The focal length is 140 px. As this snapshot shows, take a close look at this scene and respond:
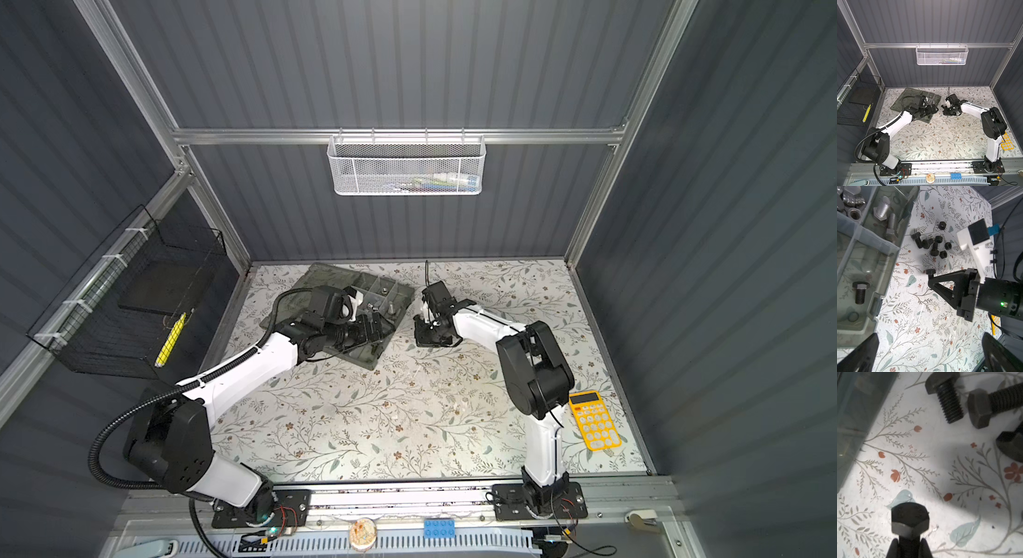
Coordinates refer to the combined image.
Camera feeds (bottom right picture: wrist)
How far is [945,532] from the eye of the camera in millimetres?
128

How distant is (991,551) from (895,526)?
0.284 ft

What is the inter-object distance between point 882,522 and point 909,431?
93mm

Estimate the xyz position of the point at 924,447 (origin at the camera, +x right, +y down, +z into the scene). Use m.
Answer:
(-0.006, -0.015, 0.125)

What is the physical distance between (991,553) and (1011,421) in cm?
9.6

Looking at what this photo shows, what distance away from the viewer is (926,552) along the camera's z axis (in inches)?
3.10

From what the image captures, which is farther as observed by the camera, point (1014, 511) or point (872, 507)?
point (872, 507)

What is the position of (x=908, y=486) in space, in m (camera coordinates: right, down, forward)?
(-0.021, 0.019, 0.132)

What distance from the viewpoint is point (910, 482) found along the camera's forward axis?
0.131m

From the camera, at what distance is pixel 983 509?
11.8 cm

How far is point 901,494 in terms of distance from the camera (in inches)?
5.30

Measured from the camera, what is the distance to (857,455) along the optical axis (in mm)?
143

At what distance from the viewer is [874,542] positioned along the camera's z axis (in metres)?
0.149

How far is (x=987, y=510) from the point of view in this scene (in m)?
0.117

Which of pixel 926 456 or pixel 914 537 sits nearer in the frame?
pixel 914 537

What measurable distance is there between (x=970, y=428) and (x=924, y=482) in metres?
0.056

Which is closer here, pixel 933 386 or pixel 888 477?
pixel 933 386
